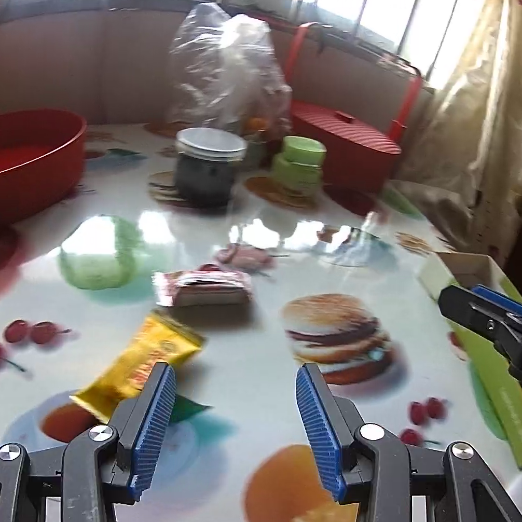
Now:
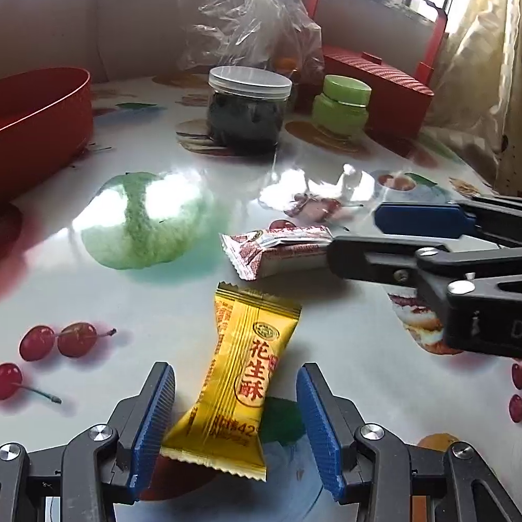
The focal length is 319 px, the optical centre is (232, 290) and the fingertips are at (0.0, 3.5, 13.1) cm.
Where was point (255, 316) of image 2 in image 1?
[167, 336]
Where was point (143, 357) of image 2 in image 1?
[87, 350]
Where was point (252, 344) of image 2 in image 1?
[153, 352]
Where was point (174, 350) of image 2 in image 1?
[107, 348]
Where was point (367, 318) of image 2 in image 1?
[267, 349]
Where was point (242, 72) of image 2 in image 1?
[207, 135]
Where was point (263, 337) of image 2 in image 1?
[164, 350]
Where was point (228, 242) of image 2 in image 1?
[158, 277]
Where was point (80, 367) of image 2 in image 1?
[42, 351]
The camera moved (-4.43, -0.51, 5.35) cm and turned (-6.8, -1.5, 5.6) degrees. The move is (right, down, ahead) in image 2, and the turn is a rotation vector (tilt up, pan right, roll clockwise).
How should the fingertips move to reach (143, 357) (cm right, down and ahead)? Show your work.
Same point in image 1: (87, 350)
Lens distortion: too large to triangulate
Estimated depth ≈ 13.1 cm
Right of the camera ≈ -3.8 cm
Down from the camera ≈ 2.9 cm
Offset = (right, down, depth) - fingertips = (-3.8, 2.9, 13.1) - (0.0, 3.5, 13.1) = (-3.8, -0.6, 0.0) cm
If I closed now, would that point be between the fingertips? maybe
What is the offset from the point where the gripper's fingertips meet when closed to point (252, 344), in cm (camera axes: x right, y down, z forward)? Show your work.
Same point in image 1: (153, 352)
Lens distortion: small
With the camera's turn undone = (153, 352) rotated by (6.8, 1.5, -5.6) degrees = (168, 320)
Parallax in x = 168 - 252 = -84 px
Pixels from centre = 168 - 232 = -64 px
Depth = (focal length × move right - pixels from centre × move ahead) / parallax = (319 × (-4.43) - (-64) × 5.35) / (-84) = (-1413.17 - (-342.4)) / (-84) = -1070.77 / (-84) = 12.7 cm
Right of the camera = (x - centre x) × depth / focal length = (252 - 232) × 12.7 / 319 = 0.8 cm
Down from the camera = (y - centre y) × depth / focal length = (344 - 290) × 12.7 / 319 = 2.1 cm
Offset = (right, down, depth) - fingertips = (0.8, 2.1, 12.7) - (0.0, 3.5, 13.1) = (0.8, -1.4, -0.4) cm
If I closed now, would that point be between the fingertips? maybe
